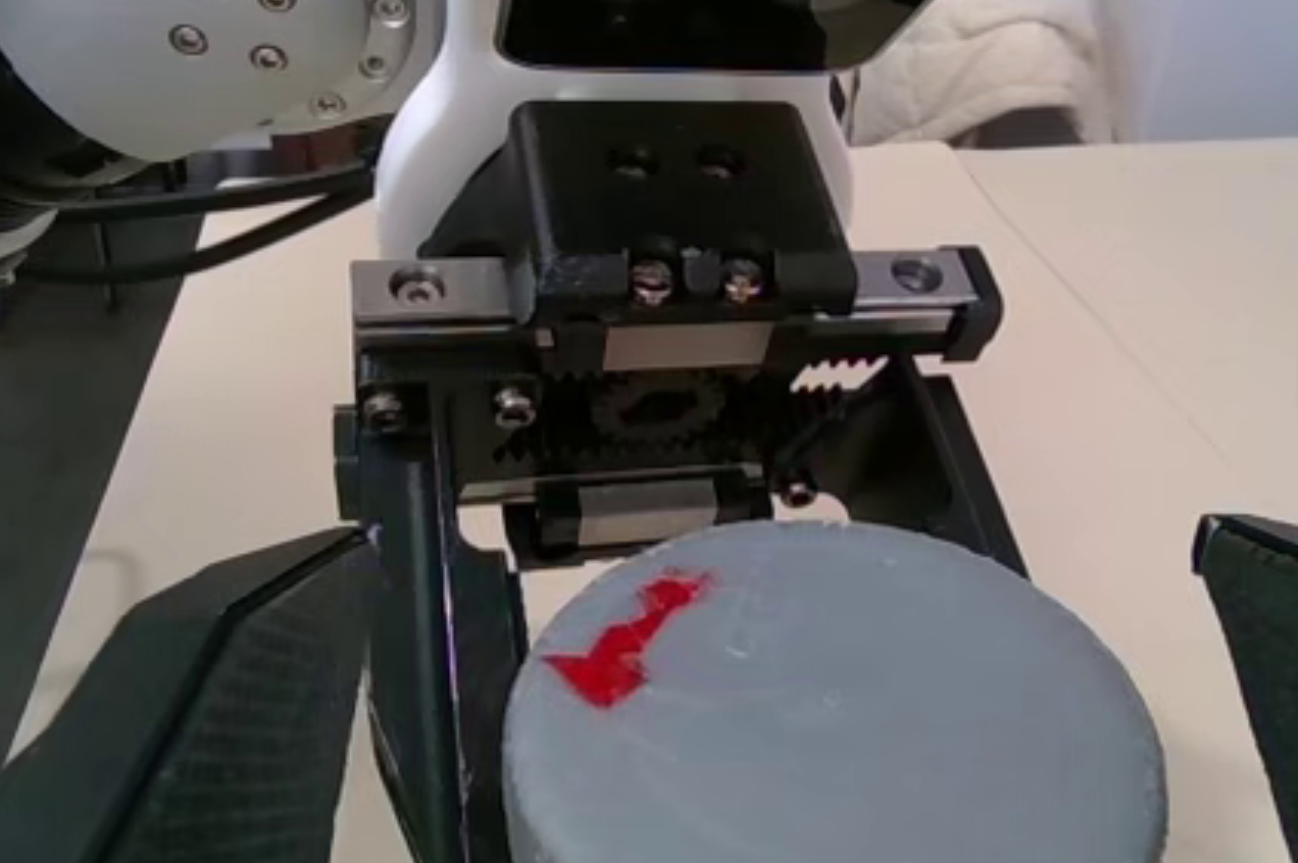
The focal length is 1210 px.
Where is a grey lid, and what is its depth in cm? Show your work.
Location: (849, 843)
Edges: (509, 803), (1164, 803)
Size in the image = 1164 - 509 = 655 px
Actual size ≈ 4.6 cm
Depth = focal length × actual size / size in the image = 1210 × 4.6 / 655 = 8.5 cm
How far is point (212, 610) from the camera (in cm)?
7.6
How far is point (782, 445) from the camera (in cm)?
17.4
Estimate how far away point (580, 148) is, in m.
0.136
